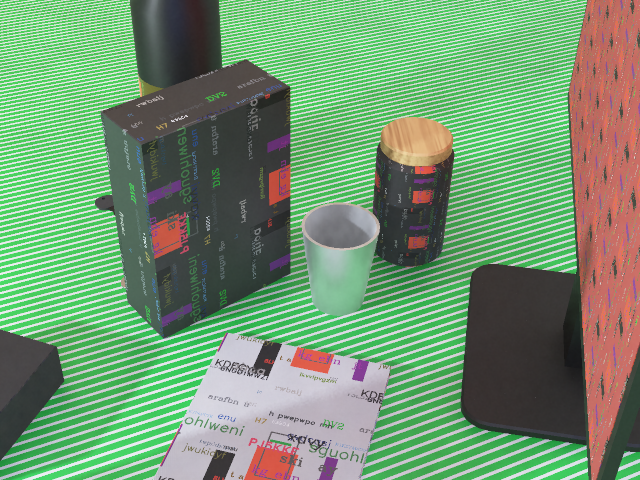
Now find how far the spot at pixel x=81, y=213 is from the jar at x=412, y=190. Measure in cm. roughly 37.7cm
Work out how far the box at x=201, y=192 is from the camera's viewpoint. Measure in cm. roughly 83.0cm
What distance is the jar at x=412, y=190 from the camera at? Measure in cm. roughly 91.7cm
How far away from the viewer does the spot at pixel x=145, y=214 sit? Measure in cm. roughly 80.9cm
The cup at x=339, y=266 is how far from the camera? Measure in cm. roughly 87.4cm
